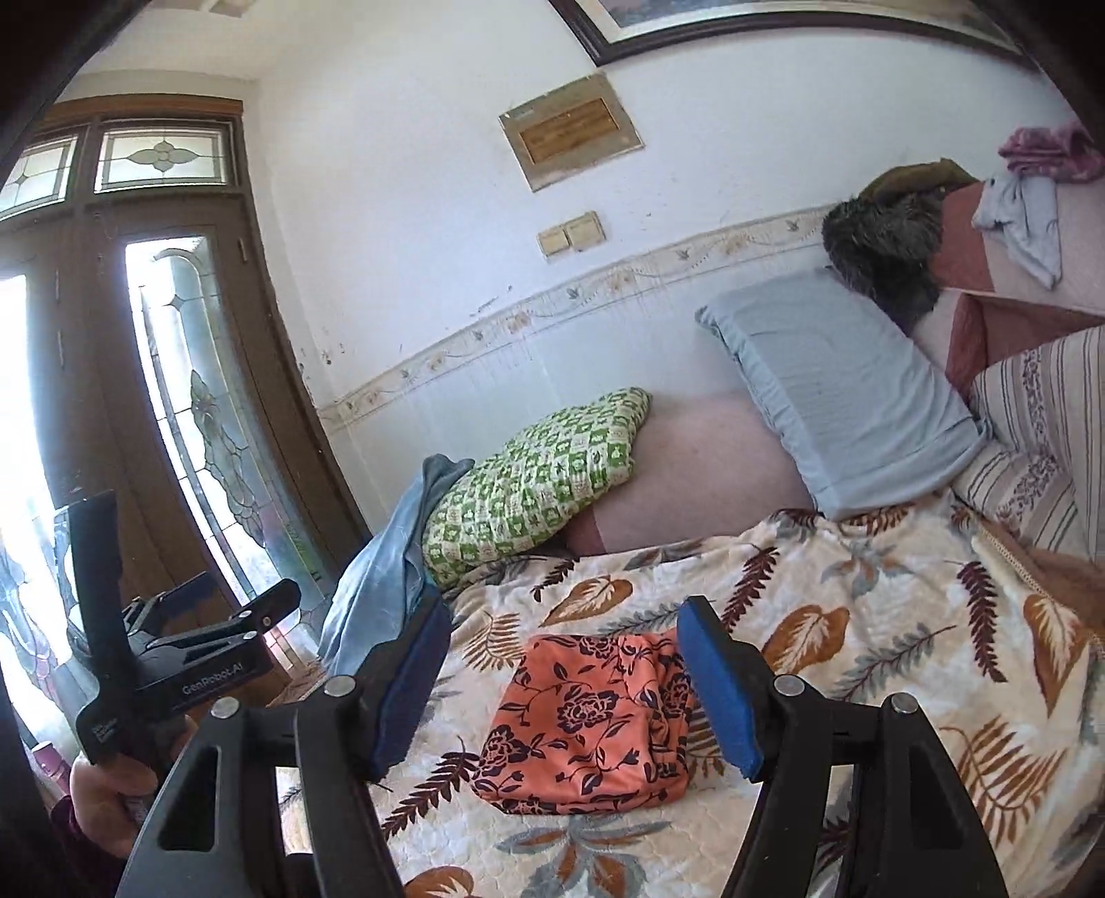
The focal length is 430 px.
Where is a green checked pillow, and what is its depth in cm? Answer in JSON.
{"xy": [561, 463], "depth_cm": 83.0}
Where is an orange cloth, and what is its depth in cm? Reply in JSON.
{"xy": [588, 727], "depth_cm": 40.8}
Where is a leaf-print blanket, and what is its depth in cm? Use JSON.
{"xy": [891, 599], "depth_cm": 42.2}
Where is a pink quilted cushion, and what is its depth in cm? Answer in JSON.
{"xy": [711, 472], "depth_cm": 78.1}
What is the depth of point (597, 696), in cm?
45.4
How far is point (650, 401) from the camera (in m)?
1.047
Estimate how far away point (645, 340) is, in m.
1.012
